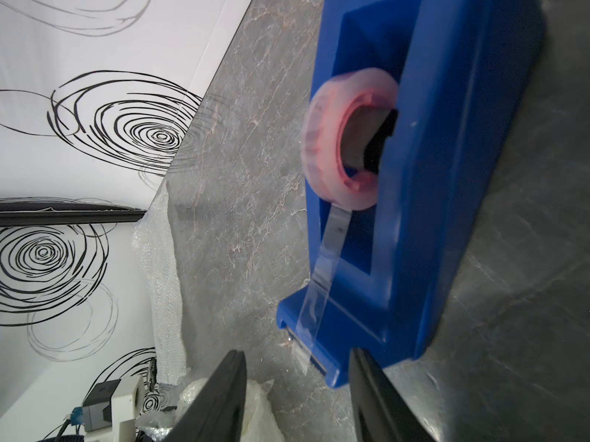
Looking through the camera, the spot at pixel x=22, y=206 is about 678 millimeters away.
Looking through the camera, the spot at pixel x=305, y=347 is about 110 millimeters away.
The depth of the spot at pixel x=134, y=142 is 528 millimeters.
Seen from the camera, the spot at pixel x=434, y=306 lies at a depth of 117 millimeters.
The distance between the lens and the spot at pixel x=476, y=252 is 115 millimeters.
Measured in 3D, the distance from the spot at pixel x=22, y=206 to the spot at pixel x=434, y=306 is 985 millimeters.
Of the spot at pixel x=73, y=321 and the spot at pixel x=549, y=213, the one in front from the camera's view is the spot at pixel x=549, y=213.
